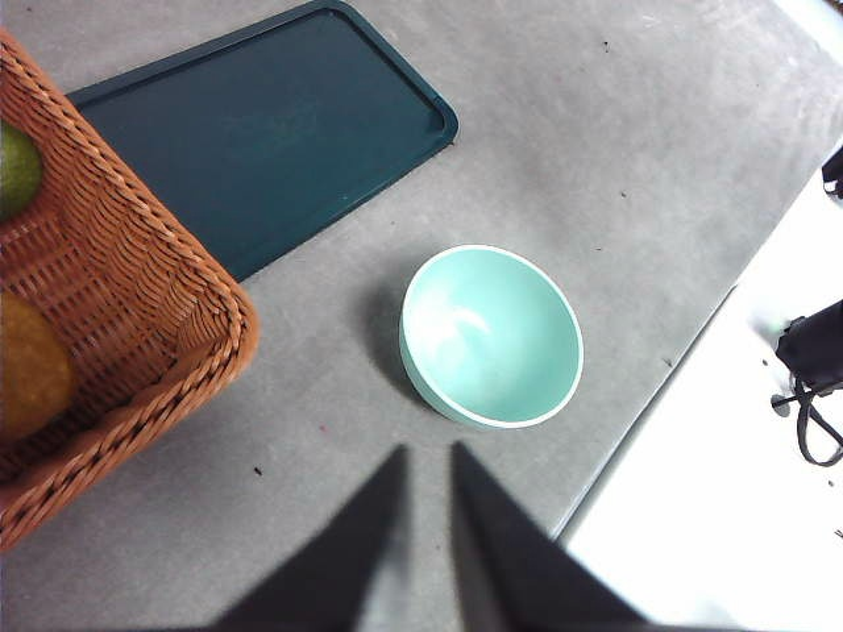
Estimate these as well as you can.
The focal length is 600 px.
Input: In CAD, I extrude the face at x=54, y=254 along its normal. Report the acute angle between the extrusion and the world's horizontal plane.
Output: Approximately 89°
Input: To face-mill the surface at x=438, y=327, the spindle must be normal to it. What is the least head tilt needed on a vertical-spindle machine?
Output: Approximately 3°
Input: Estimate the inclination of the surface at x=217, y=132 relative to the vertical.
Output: Approximately 90°
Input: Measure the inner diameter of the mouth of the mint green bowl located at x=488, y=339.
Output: Approximately 115 mm
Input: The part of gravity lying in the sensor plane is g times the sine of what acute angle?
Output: Approximately 32°
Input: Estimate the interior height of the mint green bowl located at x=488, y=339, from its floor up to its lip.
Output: Approximately 46 mm
